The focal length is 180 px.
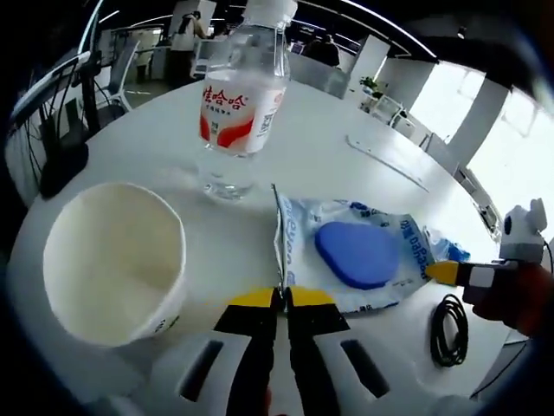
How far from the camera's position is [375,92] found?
8.563 ft

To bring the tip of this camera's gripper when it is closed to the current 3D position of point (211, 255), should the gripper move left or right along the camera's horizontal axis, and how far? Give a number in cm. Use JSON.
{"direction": "left", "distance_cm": 5.3}

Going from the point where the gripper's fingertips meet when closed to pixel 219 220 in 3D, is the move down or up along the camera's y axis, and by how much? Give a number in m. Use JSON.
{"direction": "up", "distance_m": 0.038}

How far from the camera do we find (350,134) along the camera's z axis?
1.353ft

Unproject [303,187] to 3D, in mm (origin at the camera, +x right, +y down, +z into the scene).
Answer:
(25, -23, 216)

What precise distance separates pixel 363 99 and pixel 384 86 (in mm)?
2414

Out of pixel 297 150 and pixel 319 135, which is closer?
pixel 297 150

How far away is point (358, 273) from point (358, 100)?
3.363 m

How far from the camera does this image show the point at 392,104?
2.347 m

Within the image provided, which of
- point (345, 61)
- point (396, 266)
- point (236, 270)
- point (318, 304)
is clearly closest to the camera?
point (318, 304)

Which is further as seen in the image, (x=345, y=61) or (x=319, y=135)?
(x=345, y=61)

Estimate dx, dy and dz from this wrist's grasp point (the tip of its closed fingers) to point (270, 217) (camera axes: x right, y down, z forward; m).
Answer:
(-0.009, -0.041, 0.049)

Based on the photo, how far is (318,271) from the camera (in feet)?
0.476

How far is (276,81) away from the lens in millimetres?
95

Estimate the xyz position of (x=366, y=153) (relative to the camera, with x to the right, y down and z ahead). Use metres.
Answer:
(0.187, -0.118, 0.366)

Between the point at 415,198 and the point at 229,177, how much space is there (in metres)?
0.374

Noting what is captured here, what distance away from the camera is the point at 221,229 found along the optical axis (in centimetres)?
14.8

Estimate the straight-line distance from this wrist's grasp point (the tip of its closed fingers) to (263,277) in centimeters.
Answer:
1.5

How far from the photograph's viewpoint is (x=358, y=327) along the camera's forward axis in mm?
122

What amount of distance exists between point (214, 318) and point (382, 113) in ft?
11.286

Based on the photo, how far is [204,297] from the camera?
4.28 inches

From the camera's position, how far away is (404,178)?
36.8 cm

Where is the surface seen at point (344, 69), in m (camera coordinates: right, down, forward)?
(1.788, -3.929, 3.945)

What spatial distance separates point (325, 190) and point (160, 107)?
34.1 cm

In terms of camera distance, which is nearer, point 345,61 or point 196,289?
point 196,289

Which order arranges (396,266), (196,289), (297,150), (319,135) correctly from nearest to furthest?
(196,289), (396,266), (297,150), (319,135)

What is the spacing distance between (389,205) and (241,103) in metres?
0.260
